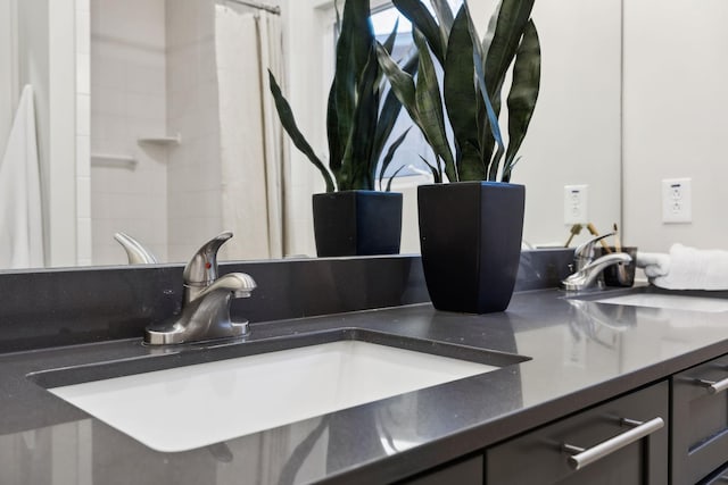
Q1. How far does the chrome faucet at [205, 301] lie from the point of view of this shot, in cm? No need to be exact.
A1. Around 102 cm.

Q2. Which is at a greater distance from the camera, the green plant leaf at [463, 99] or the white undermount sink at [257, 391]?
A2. The farther one is the green plant leaf.

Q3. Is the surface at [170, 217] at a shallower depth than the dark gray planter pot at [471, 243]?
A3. Yes

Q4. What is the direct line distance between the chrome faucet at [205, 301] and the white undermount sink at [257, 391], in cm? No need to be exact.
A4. Best guess: 11 cm.

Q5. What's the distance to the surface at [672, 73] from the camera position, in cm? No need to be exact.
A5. Roughly 163 cm from the viewpoint.

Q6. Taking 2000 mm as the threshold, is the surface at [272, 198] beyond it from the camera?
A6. No

